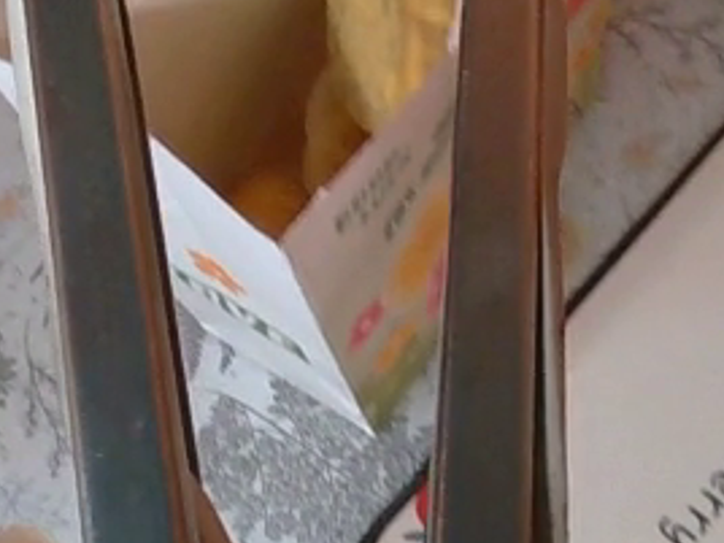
The spot at pixel (x=33, y=371) is at a depth of 544 mm.
Looking through the camera, the spot at pixel (x=41, y=309) is about 556 mm away.
In this image, the spot at pixel (x=31, y=466) is behind the spot at pixel (x=139, y=266) by roughly 439 mm.
The camera sees the spot at pixel (x=663, y=49) at a depth of 559 mm.
